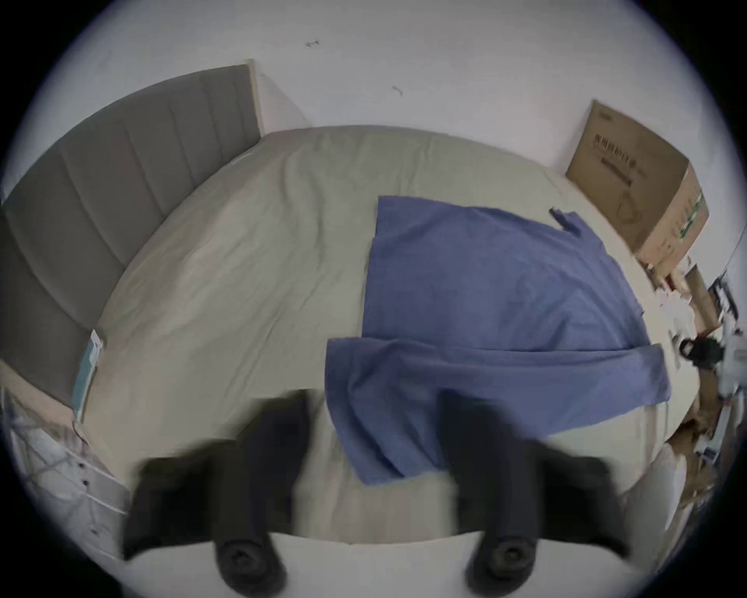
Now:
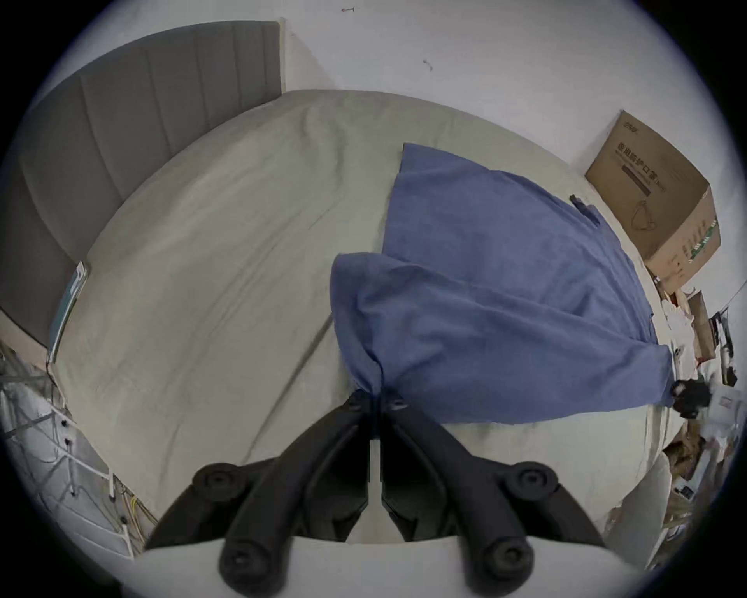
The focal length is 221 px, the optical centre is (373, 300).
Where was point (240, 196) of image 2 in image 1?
[235, 274]
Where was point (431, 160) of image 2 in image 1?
[405, 212]
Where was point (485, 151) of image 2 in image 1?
[460, 183]
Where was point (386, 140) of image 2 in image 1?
[362, 193]
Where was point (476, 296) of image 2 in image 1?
[446, 356]
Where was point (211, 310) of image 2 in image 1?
[230, 388]
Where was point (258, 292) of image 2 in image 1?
[267, 371]
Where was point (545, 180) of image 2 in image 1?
[522, 200]
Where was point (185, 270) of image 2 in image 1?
[200, 351]
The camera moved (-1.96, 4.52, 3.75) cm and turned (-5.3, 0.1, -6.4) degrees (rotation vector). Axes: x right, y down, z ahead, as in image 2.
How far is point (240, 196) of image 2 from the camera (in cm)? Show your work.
Same point in image 1: (235, 274)
Lens distortion: too large to triangulate
Estimated depth ≈ 21.2 cm
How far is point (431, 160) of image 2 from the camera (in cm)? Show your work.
Same point in image 1: (405, 212)
Lens distortion: too large to triangulate
Estimated depth ≈ 28.2 cm
